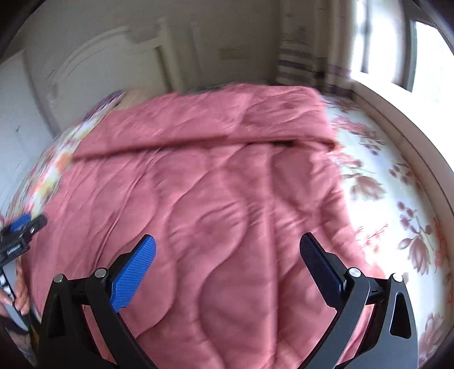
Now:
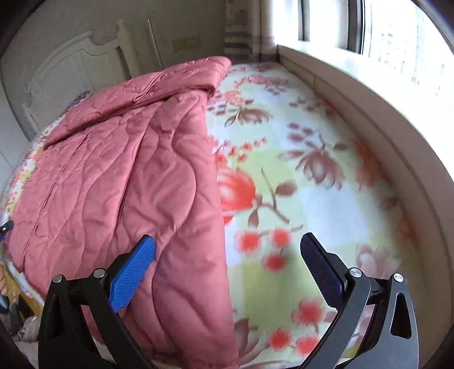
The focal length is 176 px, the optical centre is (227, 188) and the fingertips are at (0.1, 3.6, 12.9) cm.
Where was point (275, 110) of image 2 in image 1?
[384, 181]
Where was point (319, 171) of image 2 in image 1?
[419, 259]
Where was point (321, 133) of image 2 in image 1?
[417, 214]
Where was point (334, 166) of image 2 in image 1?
[425, 251]
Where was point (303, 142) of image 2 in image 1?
[409, 227]
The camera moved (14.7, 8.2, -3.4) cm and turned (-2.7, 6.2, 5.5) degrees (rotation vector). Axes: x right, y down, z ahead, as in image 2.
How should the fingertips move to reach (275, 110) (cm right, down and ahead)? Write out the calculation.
In image 1: (384, 181)
Lens distortion: too large to triangulate
Depth by eye ≈ 25.9 cm
Right of the camera ≈ 7.8 cm
Down from the camera ≈ -12.8 cm
Offset = (right, down, depth) - fingertips = (7.8, -12.8, 25.9) - (0.1, 3.6, 12.9) = (7.7, -16.4, 13.0) cm
Is that point where the fingertips would close? no
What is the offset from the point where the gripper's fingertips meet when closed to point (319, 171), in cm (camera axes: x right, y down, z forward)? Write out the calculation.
In image 1: (419, 259)
Lens distortion: too large to triangulate
Depth by eye ≈ 16.8 cm
Right of the camera ≈ 9.8 cm
Down from the camera ≈ -1.9 cm
Offset = (right, down, depth) - fingertips = (9.8, -1.9, 16.8) - (0.1, 3.6, 12.9) = (9.7, -5.5, 3.9) cm
Is that point where the fingertips would close? no
